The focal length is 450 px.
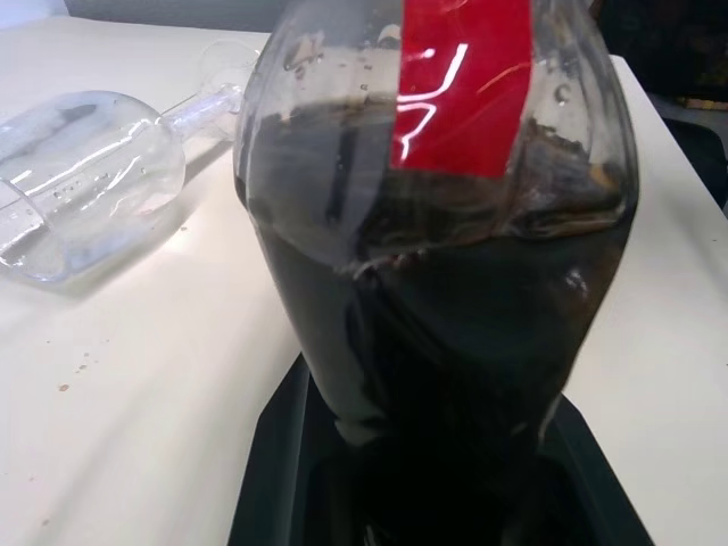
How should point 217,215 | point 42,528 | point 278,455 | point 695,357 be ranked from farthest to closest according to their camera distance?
point 217,215 > point 695,357 > point 42,528 > point 278,455

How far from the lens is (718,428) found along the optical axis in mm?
160

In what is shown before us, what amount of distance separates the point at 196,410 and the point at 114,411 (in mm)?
30

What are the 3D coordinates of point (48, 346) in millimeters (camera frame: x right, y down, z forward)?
(-134, 31, 188)

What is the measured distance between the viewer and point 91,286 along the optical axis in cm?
21.7

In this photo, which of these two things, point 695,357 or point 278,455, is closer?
point 278,455

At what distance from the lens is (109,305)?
207 millimetres

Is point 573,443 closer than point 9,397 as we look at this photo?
Yes

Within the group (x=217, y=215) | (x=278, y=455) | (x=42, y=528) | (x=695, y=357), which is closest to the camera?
(x=278, y=455)

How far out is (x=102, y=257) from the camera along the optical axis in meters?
0.217

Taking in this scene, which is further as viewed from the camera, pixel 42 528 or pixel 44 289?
pixel 44 289

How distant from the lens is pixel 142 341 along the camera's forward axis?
19.0 centimetres

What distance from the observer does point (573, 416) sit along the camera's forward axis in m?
0.070

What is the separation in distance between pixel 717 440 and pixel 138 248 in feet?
0.889

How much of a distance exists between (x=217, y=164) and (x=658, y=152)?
329 millimetres

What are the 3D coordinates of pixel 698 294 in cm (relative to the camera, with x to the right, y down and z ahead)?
(16.4, 1.0, 21.6)

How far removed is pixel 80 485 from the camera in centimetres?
14.2

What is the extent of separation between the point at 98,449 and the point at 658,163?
382 millimetres

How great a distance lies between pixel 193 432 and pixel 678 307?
219mm

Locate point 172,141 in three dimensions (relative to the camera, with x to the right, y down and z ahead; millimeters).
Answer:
(-98, -67, 226)

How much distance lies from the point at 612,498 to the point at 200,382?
0.494ft

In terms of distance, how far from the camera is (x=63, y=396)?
16.8 cm

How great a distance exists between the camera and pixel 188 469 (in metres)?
0.147
